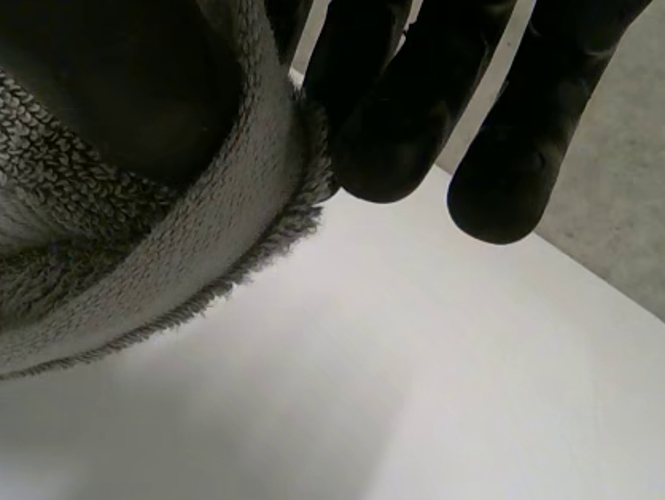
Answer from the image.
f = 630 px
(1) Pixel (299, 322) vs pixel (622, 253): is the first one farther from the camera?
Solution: no
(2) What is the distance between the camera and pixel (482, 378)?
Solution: 0.358 meters
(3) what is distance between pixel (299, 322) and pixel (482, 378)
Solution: 0.116 meters
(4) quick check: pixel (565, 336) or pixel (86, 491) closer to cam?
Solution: pixel (86, 491)
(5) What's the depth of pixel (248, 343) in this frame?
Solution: 0.278 meters
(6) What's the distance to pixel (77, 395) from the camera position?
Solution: 0.205 meters
